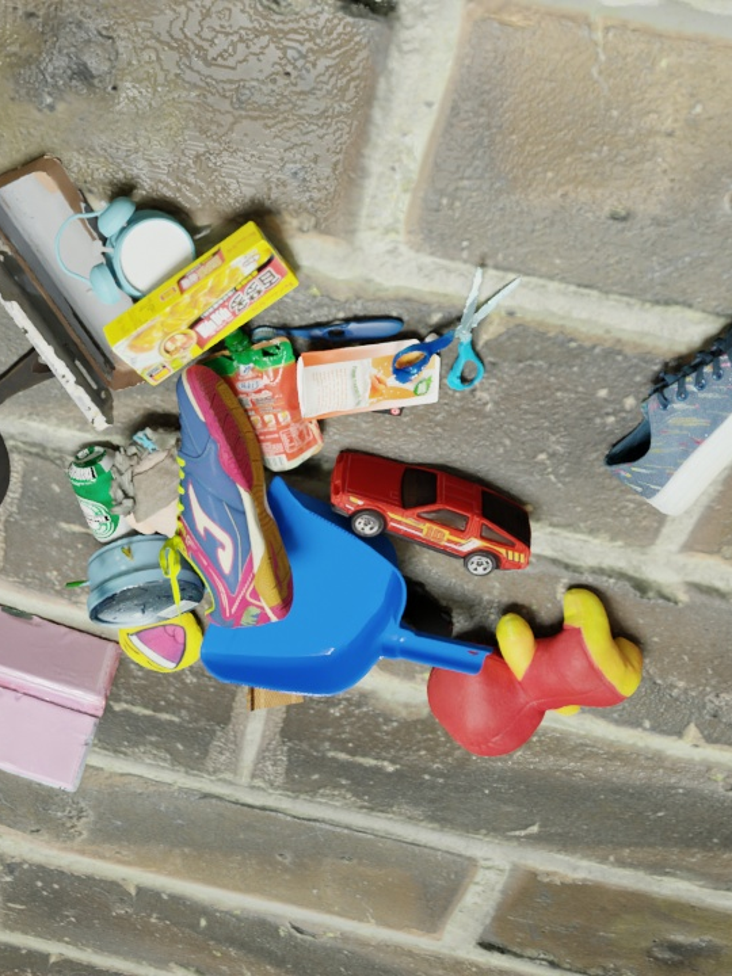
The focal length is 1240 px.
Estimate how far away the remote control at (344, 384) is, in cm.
110.0
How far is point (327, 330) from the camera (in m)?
1.057
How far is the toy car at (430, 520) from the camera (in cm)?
113.0
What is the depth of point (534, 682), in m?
1.198
